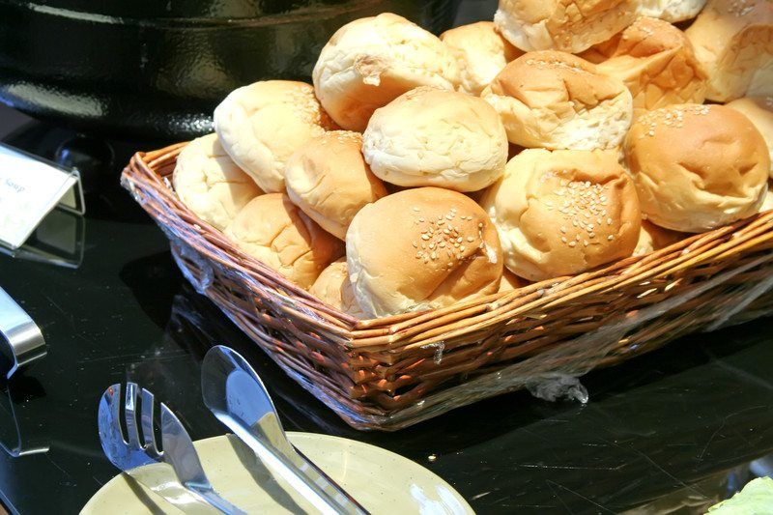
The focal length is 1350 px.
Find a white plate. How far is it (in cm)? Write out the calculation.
Pixel: (270, 493)
Edge pixels: (101, 487), (461, 496)
Size in pixels = √((461 - 101)² + (496 - 487)²) = 360 px
Actual size ≈ 17.6 cm
Distance from the camera = focal length × actual size / size in pixels = 1350 × 17.6 / 360 = 66.0 cm
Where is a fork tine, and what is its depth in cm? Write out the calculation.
Pixel: (131, 414)
Edge pixels: (129, 382), (133, 446)
Size in pixels = √((133 - 129)² + (446 - 382)²) = 64 px
Actual size ≈ 3.3 cm
Distance from the camera = focal length × actual size / size in pixels = 1350 × 3.3 / 64 = 69.6 cm
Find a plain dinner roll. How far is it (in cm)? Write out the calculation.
Pixel: (563, 213)
Edge pixels: (492, 218), (637, 205)
Size in pixels = √((637 - 492)² + (218 - 205)²) = 146 px
Actual size ≈ 7.8 cm
Distance from the camera = focal length × actual size / size in pixels = 1350 × 7.8 / 146 = 72.1 cm
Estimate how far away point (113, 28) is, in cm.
88.0
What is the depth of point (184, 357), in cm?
80.5
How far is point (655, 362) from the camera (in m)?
0.804
